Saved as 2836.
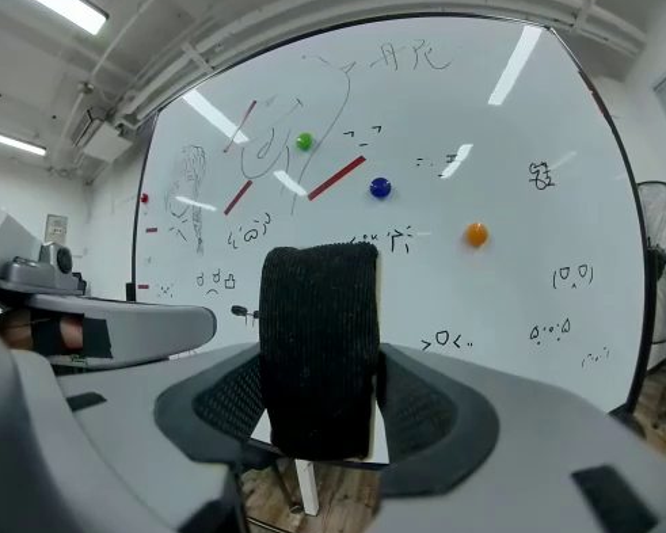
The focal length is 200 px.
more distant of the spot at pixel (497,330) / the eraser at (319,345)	the spot at pixel (497,330)
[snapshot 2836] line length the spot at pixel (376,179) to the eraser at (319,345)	247 mm
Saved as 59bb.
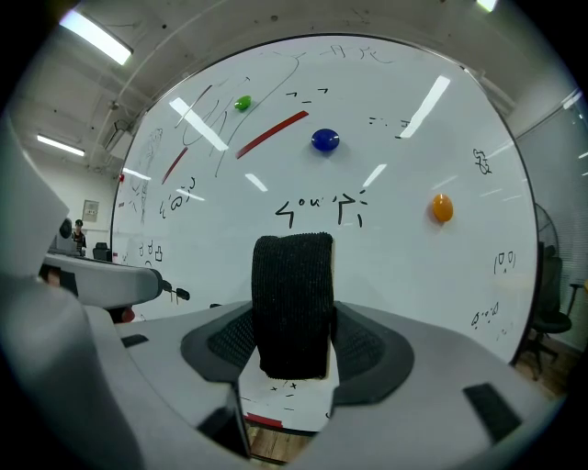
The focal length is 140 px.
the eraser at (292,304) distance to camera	87 mm
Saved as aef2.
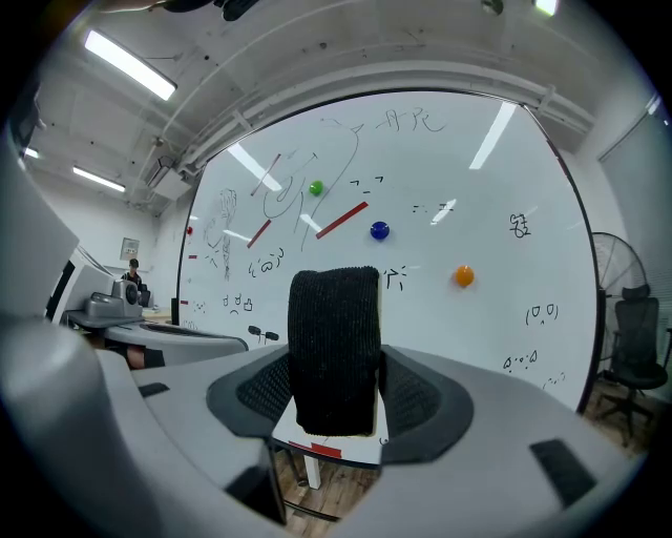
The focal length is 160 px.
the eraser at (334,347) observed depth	88 mm
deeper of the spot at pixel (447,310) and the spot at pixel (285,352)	the spot at pixel (447,310)
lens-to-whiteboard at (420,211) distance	234 mm
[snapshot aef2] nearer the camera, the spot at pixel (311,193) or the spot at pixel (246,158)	the spot at pixel (311,193)
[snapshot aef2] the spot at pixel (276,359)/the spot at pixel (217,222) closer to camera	the spot at pixel (276,359)
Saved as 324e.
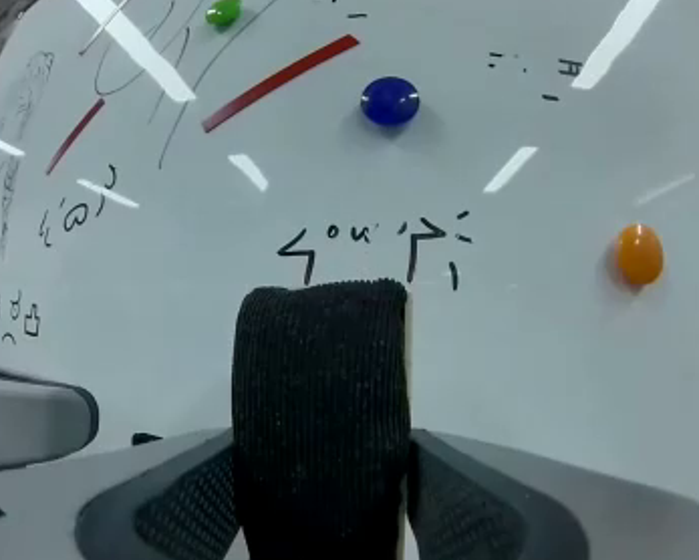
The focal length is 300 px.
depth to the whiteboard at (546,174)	134 mm
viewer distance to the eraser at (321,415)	88 mm
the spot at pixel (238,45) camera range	167 mm
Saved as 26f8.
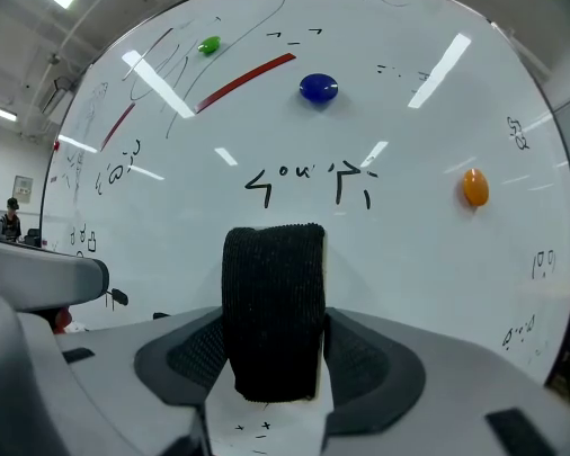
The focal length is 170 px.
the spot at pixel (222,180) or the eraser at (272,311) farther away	the spot at pixel (222,180)
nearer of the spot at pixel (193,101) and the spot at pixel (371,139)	the spot at pixel (371,139)
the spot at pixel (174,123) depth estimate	129 mm
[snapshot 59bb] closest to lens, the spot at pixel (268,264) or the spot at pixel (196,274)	the spot at pixel (268,264)
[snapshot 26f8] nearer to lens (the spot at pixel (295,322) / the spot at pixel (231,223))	the spot at pixel (295,322)
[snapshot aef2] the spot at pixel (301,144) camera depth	332 mm
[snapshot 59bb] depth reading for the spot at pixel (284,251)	95 mm
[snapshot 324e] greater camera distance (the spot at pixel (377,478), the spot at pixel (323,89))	the spot at pixel (323,89)
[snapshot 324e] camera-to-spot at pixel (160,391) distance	147 mm
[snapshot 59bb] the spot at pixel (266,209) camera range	143 mm
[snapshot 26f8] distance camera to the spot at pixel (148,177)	129 mm
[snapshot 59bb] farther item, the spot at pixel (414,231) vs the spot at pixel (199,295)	the spot at pixel (199,295)
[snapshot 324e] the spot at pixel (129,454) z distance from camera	67 mm
